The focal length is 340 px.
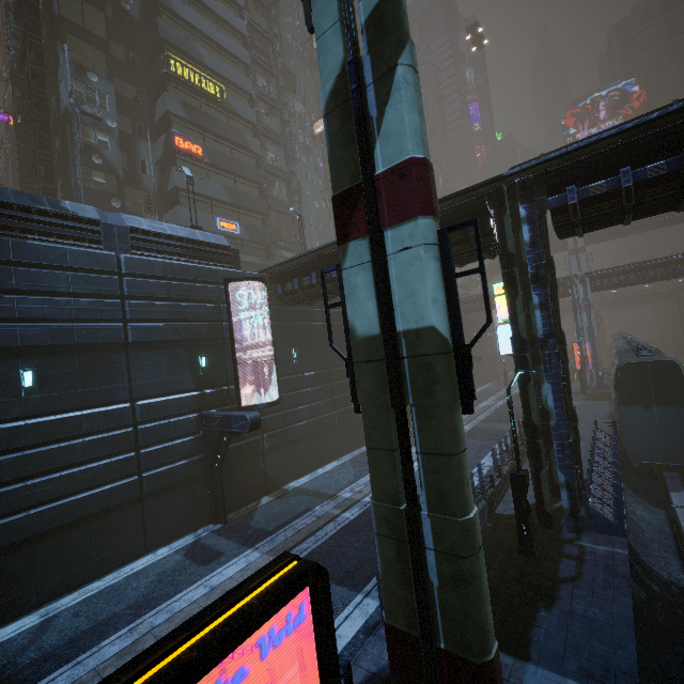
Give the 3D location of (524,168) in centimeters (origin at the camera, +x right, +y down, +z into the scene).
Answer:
(584, -557, 1097)

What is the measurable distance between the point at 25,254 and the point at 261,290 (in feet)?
32.3

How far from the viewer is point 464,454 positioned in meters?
6.31

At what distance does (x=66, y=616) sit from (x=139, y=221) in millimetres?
14515

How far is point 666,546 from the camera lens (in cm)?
1154

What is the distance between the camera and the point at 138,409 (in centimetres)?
1357

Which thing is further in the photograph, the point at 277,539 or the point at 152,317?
the point at 152,317

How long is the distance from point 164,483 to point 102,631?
16.5 ft

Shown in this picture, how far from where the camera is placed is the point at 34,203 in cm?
1232

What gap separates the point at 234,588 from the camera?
2969 millimetres

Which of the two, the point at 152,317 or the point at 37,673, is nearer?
the point at 37,673

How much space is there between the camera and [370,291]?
6.95 meters

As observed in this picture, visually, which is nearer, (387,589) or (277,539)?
(387,589)

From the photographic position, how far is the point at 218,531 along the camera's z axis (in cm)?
1451

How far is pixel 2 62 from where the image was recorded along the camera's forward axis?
33.8 meters

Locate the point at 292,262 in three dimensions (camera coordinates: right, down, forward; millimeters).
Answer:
(-2700, -4325, 18578)

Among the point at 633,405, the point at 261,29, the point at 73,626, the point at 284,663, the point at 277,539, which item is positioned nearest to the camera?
the point at 284,663

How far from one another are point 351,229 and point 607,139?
883 centimetres

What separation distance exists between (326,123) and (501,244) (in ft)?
25.6

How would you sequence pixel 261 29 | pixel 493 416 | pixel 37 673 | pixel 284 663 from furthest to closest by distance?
pixel 261 29
pixel 493 416
pixel 37 673
pixel 284 663

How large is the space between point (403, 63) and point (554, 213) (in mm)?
7819

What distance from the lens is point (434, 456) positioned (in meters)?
6.31

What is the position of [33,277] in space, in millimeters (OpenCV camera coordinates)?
(-10410, -2183, 11547)
